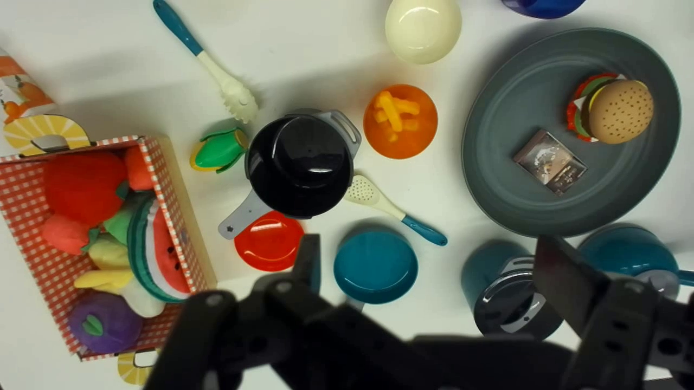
In real life, the small brown box is about 7.9 cm long.
From the lens, the orange cup is about 42.3 cm away.
The distance from the lidded teal pot seen at (518, 306) to the toy burger seen at (621, 110) is 24.7 cm.
For the small brown box, the width is 4.9 cm.
Seen from the camera, the open black pot seen at (299, 165) lies at a depth of 50.5 cm.
